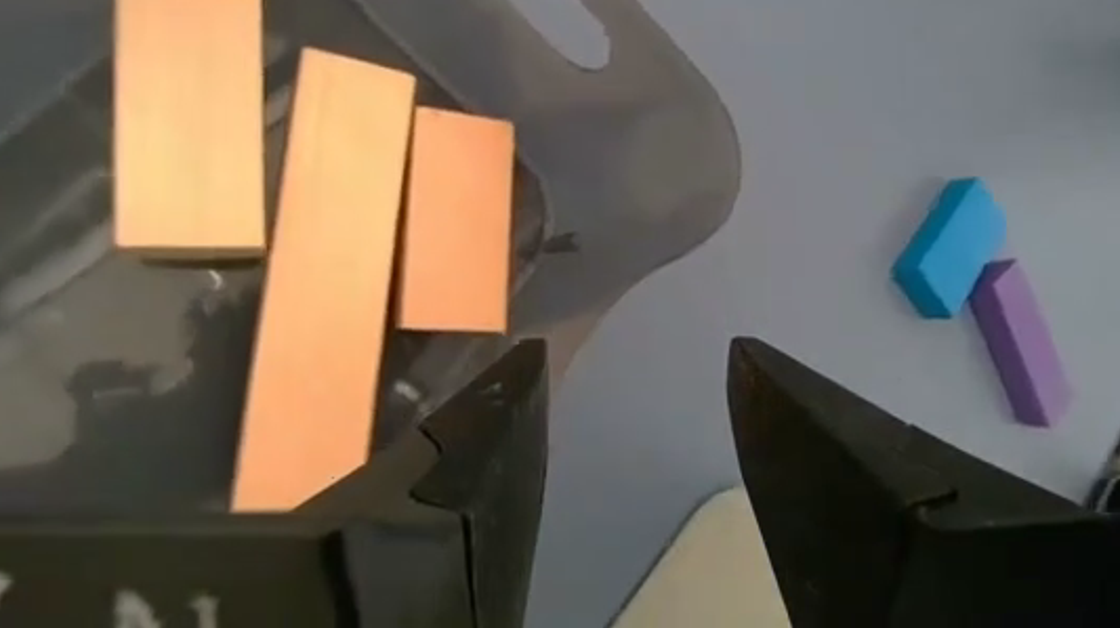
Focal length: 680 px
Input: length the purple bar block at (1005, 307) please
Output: roughly 7.9 centimeters
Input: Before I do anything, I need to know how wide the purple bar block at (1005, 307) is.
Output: roughly 2.9 centimeters
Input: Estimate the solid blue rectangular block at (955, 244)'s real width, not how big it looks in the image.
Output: roughly 3.1 centimeters
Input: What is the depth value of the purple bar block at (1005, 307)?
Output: roughly 29.6 centimeters
